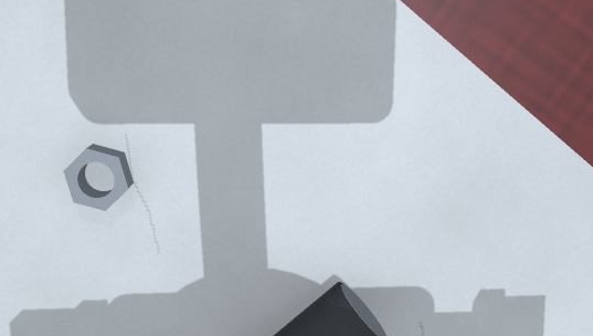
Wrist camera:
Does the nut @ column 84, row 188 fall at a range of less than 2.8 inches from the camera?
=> Nope.
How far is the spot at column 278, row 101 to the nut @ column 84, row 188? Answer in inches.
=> 2
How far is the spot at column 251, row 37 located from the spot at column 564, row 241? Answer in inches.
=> 4
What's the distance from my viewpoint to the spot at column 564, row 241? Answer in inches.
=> 7
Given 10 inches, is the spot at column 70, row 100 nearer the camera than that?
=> Yep.
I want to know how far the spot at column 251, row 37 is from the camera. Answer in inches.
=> 7
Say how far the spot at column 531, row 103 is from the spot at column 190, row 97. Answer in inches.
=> 3
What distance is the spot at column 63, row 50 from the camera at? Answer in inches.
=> 7
